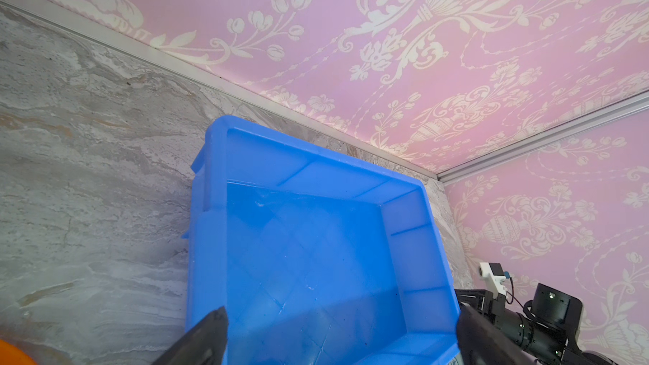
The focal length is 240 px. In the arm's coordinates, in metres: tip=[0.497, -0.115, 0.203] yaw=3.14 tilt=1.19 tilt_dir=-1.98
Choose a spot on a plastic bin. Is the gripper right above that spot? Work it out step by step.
Plastic bin: pixel (317, 254)
Going straight down, the gripper lands at: (185, 334)
Error right in the image ≈ 0.132 m
Error up in the image ≈ 0.087 m
Image right, in the arm's axes = (cos(yaw), sin(yaw)) = (cos(3.14), sin(3.14)) = (-1.000, 0.002)
Image up, in the arm's axes = (-sin(yaw), cos(yaw)) = (-0.002, -1.000)
Move = error right · image right + error up · image up = 0.132 · (-1.000, 0.002) + 0.087 · (-0.002, -1.000) = (-0.132, -0.087) m
Target = tip + move = (0.497, -0.115) + (-0.132, -0.087) = (0.365, -0.202) m
Distance to move = √((-0.132)² + (-0.087)²) = 0.158 m
Lined up (within 0.02 m)? 0.158 ≥ 0.02, so no
